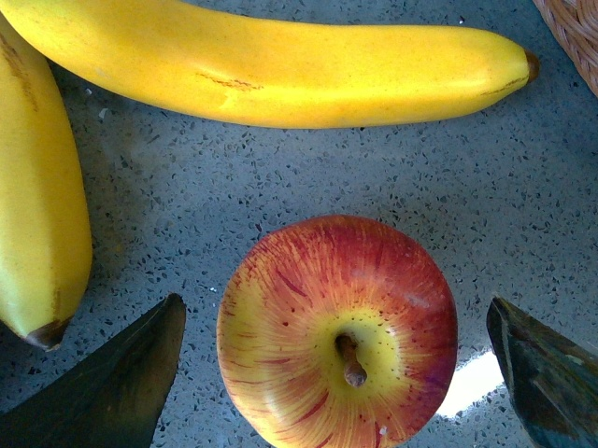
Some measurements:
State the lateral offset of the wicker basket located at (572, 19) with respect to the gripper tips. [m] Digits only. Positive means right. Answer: 0.128
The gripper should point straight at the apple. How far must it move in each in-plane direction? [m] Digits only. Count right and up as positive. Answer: [0.002, -0.004]
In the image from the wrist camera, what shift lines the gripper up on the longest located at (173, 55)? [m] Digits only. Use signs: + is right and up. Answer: [-0.051, 0.058]
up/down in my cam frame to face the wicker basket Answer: up
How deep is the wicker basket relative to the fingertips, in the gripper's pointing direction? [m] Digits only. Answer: 0.135
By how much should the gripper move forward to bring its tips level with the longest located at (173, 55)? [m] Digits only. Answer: 0.059
